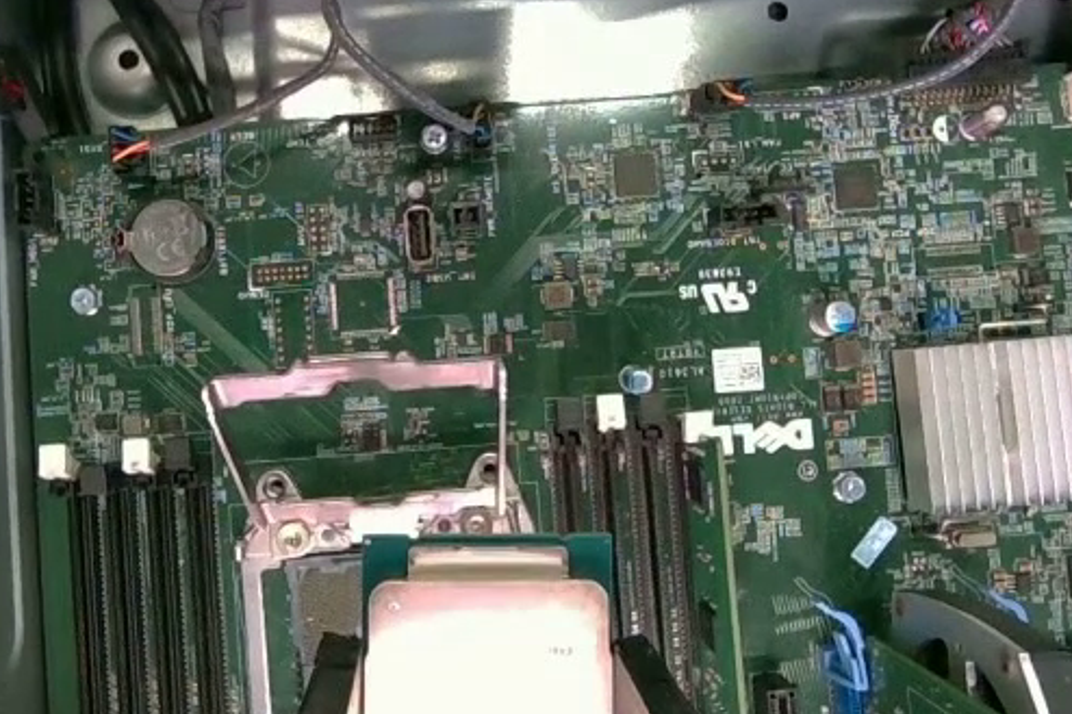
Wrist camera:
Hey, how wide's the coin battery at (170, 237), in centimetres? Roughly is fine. 2 cm
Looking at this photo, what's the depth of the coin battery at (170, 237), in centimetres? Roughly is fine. 22 cm
